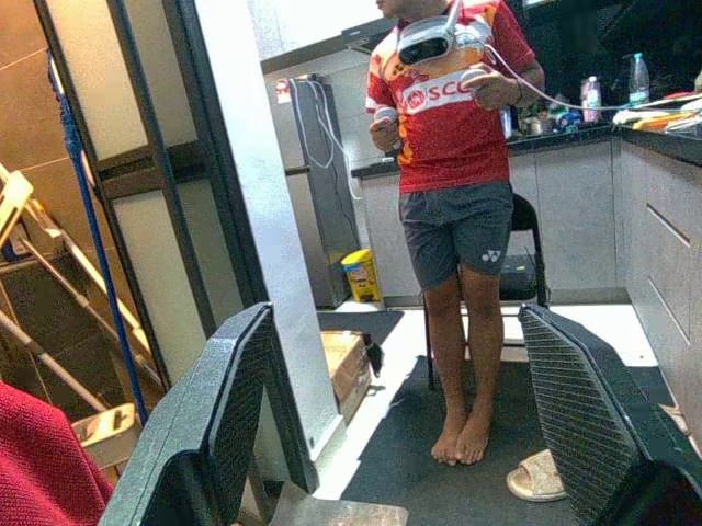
[request] Distance from the barefoot person at (461, 166) to the surface at (132, 492)? Answer in millimetres. Leave out the unit.
[reply] 1218
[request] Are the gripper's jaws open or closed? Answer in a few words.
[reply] They are open
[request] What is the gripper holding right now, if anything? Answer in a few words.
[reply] Nothing
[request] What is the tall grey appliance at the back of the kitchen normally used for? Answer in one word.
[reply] Refrigeration
[request] What is the depth value of the barefoot person at (461, 166)? Answer in millimetres. Leave out the unit.
[reply] 1201
